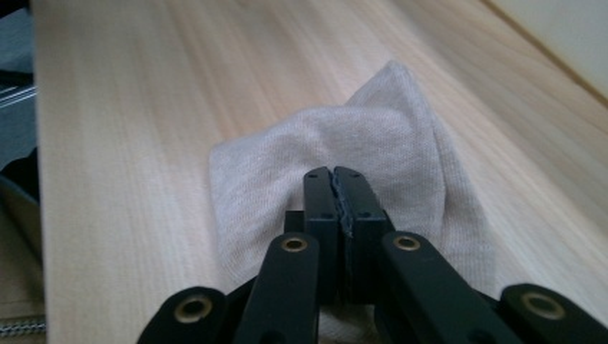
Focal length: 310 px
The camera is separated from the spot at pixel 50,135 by 15.2 centimetres.
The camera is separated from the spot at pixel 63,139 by 15.0 centimetres.
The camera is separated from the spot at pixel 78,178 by 13.9 centimetres.
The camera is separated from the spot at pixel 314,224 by 6.9 centimetres.
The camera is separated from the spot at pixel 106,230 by 12.6 centimetres.
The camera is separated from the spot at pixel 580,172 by 11.7 centimetres.
